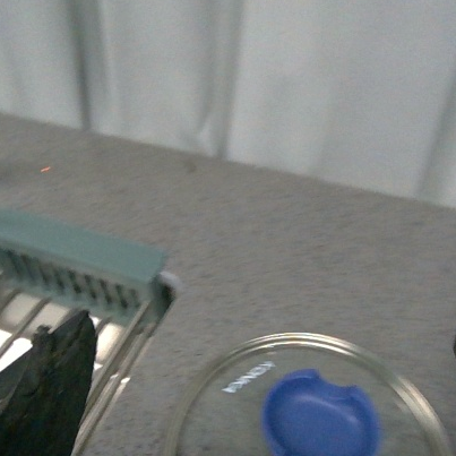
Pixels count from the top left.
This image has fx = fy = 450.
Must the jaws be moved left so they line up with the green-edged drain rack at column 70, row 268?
Yep
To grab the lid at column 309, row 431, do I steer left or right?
Right
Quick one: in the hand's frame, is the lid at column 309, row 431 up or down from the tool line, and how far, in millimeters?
130 millimeters down
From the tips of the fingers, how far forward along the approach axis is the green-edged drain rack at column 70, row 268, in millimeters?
256 millimeters
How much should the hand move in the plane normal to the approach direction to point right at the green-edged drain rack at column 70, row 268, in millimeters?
150 millimeters to the left; 150 millimeters down
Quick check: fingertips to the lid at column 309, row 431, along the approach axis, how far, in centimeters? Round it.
7 centimeters
